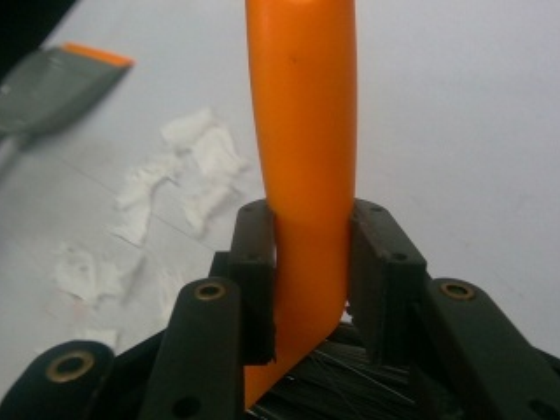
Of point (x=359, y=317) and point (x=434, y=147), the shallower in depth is point (x=359, y=317).
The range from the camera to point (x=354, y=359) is 20.0 cm.
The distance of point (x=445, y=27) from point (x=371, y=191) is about 13.7 cm.
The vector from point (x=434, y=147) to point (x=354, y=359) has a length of 13.5 cm.
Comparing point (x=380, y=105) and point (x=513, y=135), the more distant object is point (x=380, y=105).
